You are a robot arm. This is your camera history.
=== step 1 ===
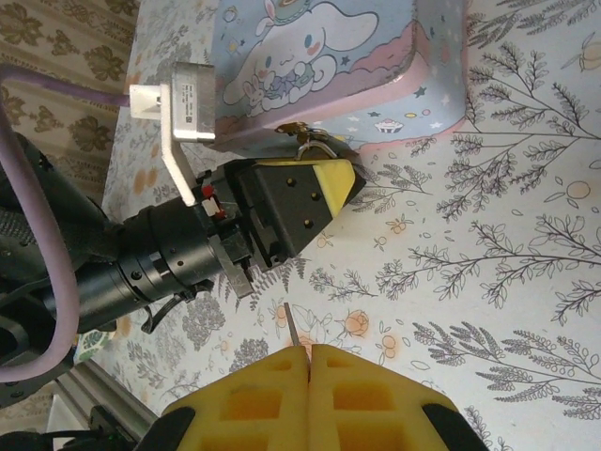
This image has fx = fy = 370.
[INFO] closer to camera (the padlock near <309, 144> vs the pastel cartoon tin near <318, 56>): the pastel cartoon tin
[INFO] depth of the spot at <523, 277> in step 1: 184 mm
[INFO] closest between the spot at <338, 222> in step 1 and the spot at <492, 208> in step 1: the spot at <492, 208> in step 1
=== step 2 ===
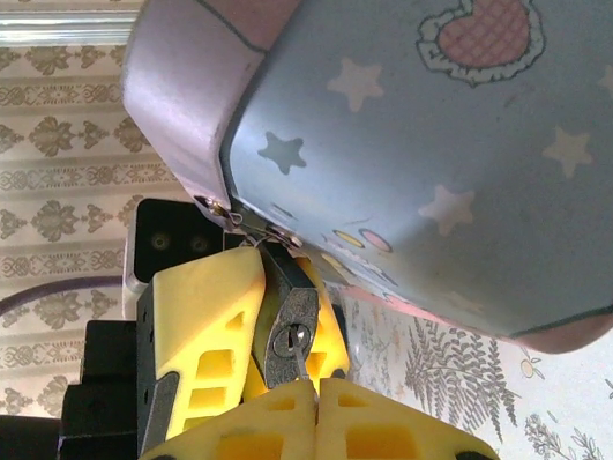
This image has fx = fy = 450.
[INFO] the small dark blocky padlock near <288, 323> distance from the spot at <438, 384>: 216 mm
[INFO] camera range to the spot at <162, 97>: 68 mm
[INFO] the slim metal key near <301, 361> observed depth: 123 mm
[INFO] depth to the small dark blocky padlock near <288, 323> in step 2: 116 mm
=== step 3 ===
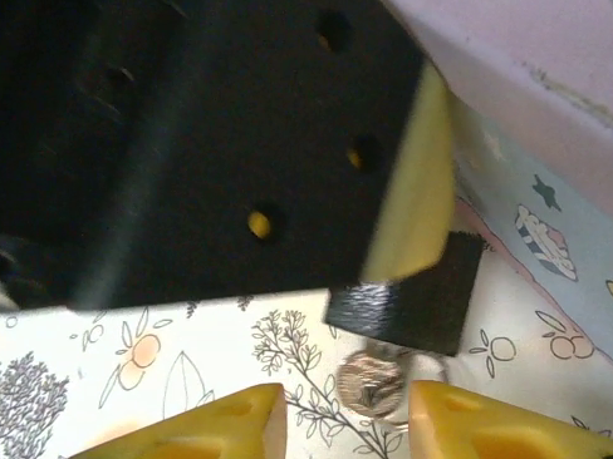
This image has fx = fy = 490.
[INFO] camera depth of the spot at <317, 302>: 138 mm
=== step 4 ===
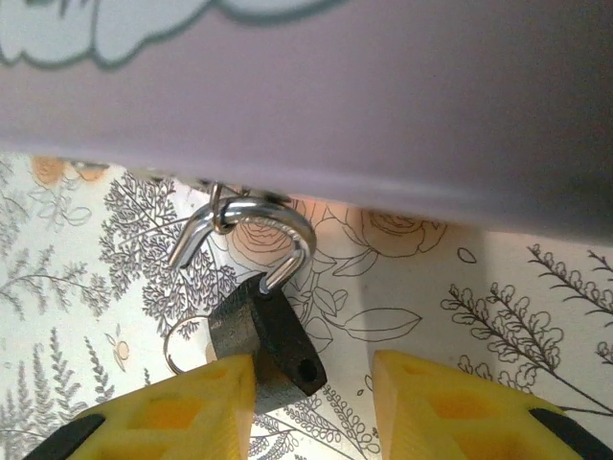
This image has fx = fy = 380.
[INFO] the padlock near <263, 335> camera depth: 97 mm
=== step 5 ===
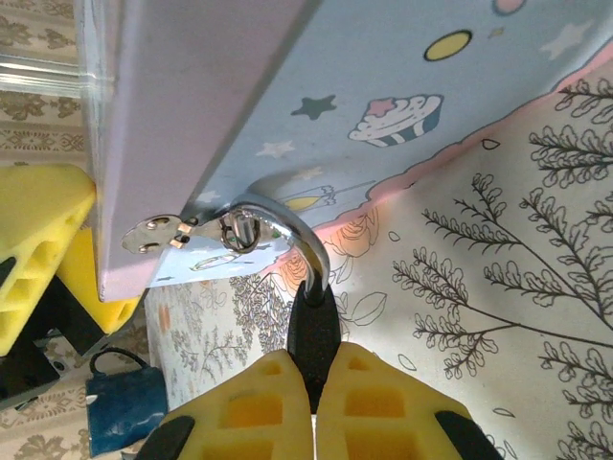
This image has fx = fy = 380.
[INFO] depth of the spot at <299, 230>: 85 mm
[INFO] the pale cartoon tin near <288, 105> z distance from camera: 56 mm
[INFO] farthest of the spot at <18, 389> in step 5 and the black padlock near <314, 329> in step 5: the spot at <18, 389> in step 5
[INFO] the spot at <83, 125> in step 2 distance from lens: 759 mm
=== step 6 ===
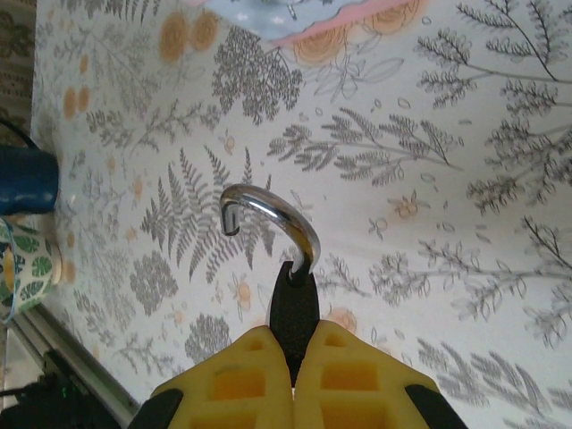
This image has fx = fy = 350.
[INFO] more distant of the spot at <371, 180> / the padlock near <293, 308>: the spot at <371, 180>
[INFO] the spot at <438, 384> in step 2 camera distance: 296 mm
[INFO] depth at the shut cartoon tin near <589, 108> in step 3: 51 mm
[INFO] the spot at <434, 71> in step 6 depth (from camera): 154 mm
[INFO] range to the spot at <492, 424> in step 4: 59 mm
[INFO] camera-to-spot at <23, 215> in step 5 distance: 110 mm
